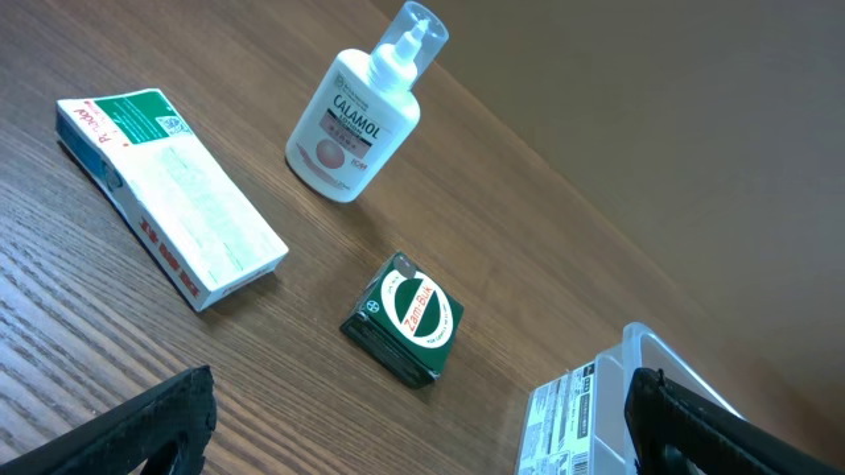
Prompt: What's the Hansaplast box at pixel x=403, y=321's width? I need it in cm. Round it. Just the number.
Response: 6

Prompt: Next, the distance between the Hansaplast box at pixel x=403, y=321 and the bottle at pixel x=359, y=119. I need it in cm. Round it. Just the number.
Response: 12

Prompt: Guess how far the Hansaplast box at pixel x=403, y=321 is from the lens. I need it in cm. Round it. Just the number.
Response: 25

